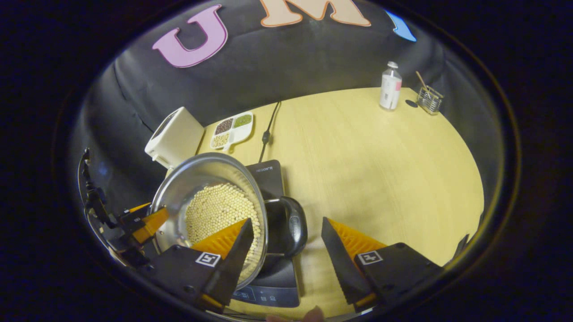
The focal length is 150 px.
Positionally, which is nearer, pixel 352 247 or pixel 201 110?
pixel 352 247

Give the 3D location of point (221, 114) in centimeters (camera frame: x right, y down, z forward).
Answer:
(-26.1, -22.4, 49.4)

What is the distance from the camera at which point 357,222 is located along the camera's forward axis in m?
0.225

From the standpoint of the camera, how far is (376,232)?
0.201m

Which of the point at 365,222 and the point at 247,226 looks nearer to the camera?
the point at 247,226

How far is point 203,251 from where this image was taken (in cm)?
7.6

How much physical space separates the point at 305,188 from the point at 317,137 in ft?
0.513

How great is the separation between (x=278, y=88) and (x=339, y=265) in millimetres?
549

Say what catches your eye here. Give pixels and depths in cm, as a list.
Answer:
- black induction cooktop [268,172]: 26.5 cm

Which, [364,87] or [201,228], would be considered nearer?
[201,228]

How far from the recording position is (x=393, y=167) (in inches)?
10.35

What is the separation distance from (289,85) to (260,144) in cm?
27.5

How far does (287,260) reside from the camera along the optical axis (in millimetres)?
167

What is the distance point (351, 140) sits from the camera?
13.08 inches

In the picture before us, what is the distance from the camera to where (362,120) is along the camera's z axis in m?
0.361

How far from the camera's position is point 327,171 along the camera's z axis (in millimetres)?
303

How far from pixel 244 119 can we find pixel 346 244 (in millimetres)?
483

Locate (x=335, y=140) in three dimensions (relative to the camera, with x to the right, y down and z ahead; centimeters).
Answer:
(12.3, -6.9, 34.4)
